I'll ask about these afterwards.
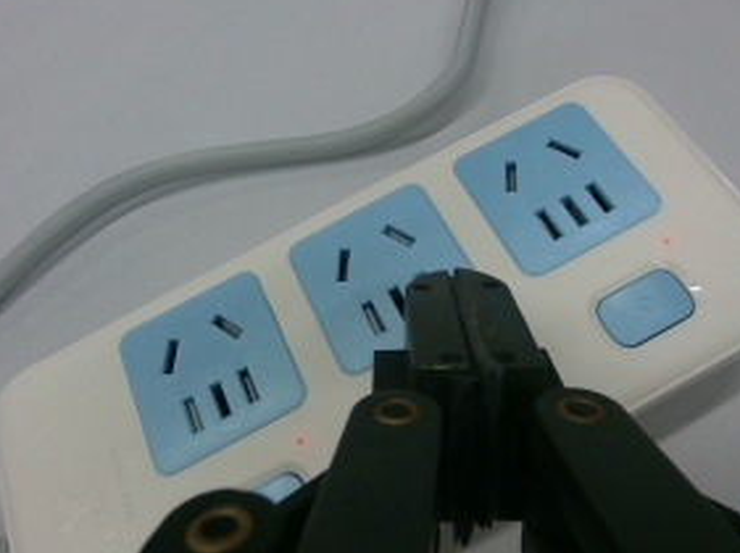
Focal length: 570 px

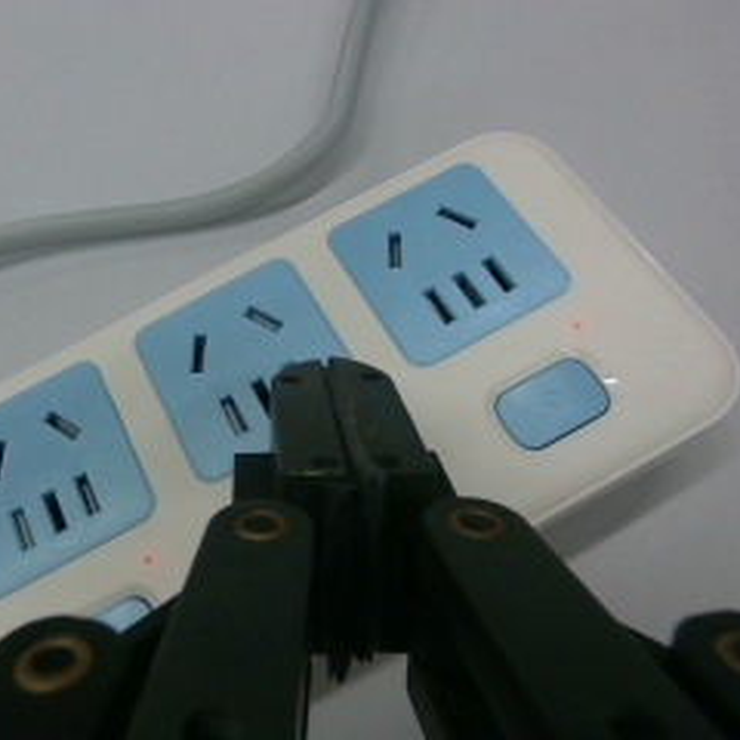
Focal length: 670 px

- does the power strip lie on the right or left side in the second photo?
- Left.
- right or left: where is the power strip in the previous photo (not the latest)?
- Left.
